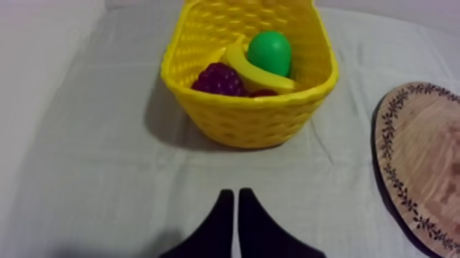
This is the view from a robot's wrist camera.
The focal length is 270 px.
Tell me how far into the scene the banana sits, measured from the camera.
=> 361 mm
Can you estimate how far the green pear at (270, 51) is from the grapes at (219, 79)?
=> 98 mm
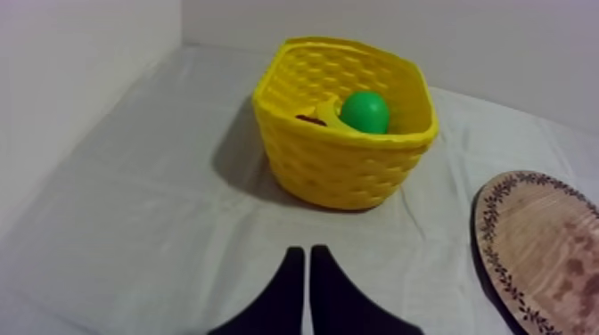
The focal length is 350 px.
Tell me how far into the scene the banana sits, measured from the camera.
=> 458 mm
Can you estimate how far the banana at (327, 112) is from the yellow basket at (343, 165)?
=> 154 mm
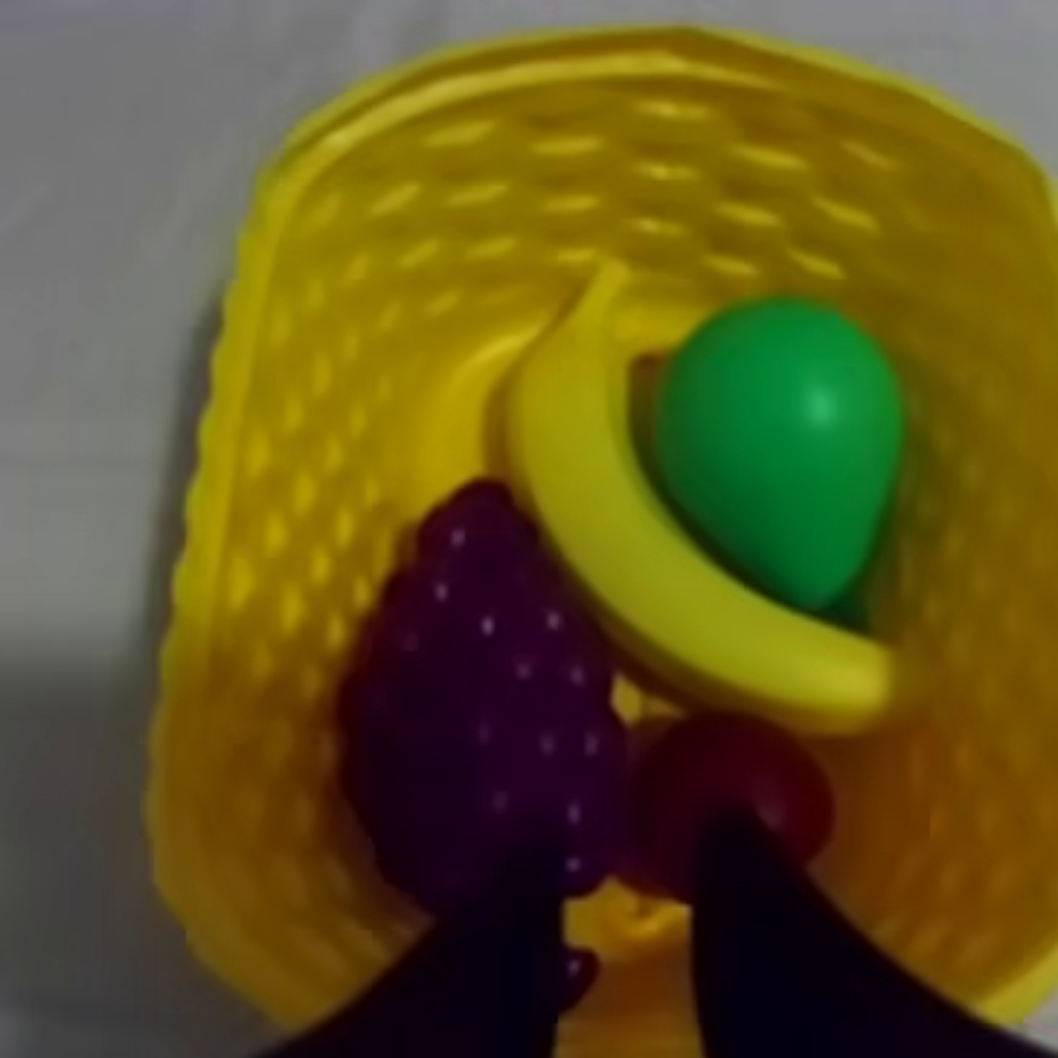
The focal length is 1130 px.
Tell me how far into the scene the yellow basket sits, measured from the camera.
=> 301 mm
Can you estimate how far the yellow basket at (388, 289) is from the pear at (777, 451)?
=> 115 mm
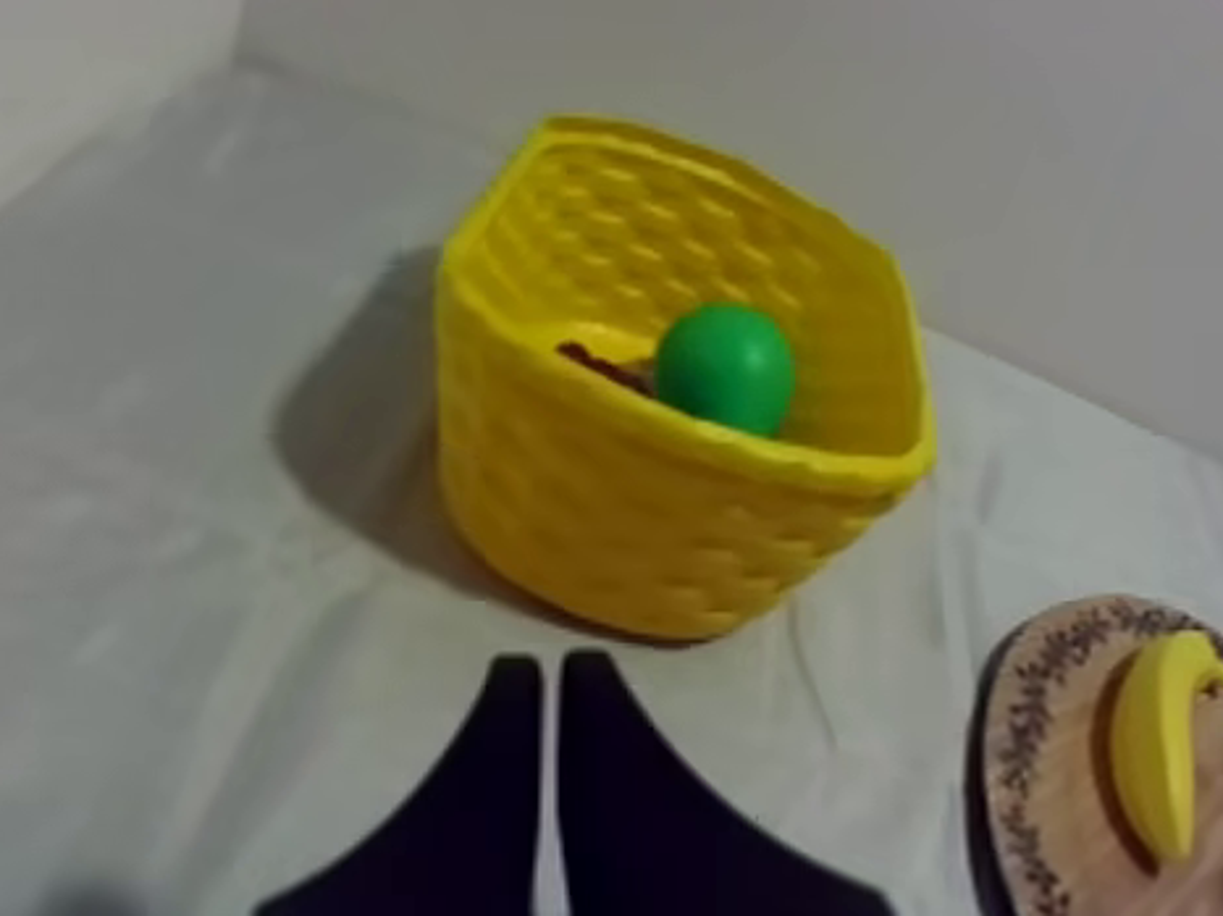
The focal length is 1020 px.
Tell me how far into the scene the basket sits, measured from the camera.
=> 311 mm
